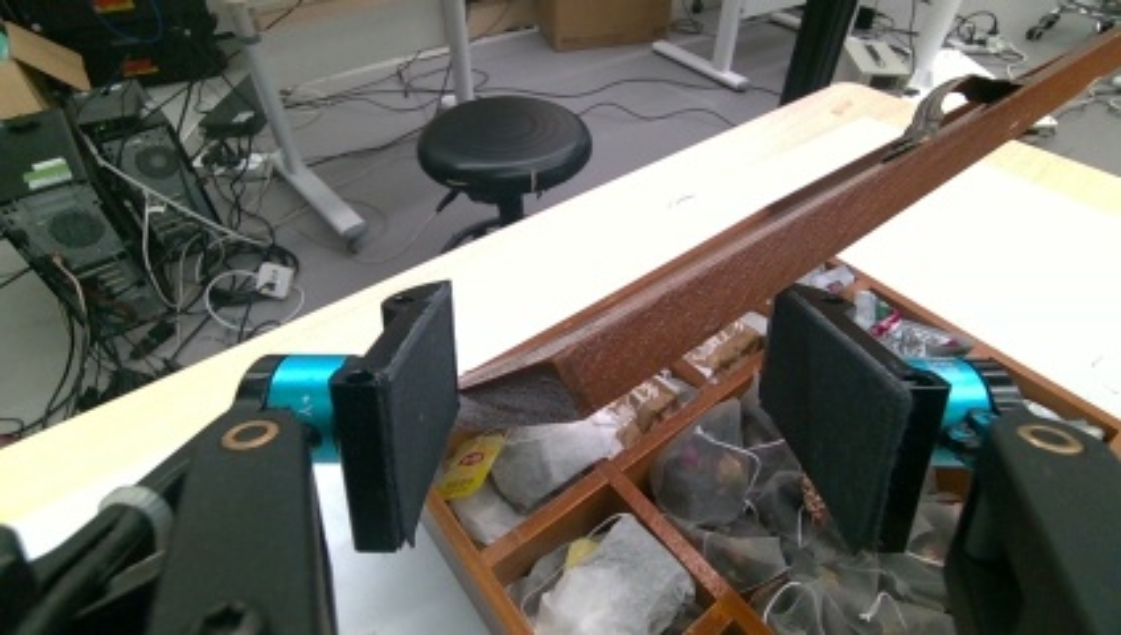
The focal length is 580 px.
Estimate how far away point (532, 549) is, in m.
0.22
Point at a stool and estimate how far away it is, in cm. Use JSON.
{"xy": [503, 146], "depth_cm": 97.5}
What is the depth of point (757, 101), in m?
2.09
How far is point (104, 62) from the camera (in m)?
2.05
